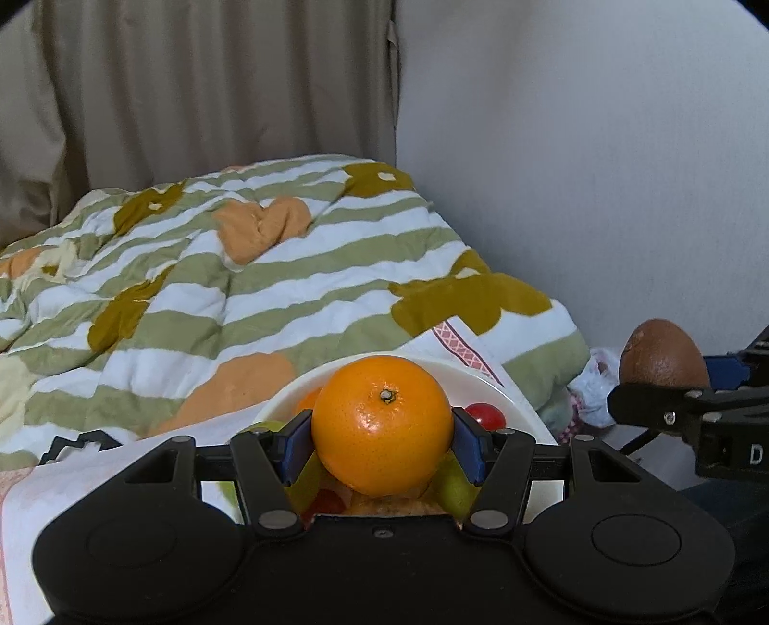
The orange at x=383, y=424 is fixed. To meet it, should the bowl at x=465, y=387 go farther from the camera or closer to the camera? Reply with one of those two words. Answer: closer
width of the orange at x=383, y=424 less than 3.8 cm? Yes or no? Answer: no
